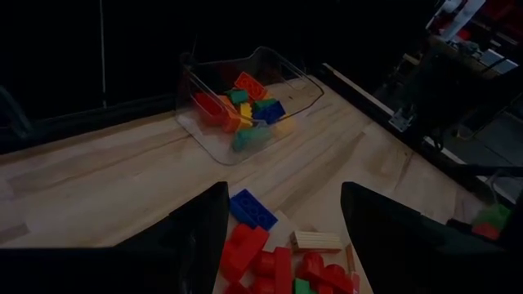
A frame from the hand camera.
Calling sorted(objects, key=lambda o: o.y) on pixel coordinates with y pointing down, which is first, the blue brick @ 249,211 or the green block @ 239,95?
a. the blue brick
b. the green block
b. the green block

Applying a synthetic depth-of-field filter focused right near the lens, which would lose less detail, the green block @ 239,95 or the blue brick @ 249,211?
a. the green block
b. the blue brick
b. the blue brick

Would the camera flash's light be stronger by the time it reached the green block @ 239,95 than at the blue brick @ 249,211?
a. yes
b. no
b. no

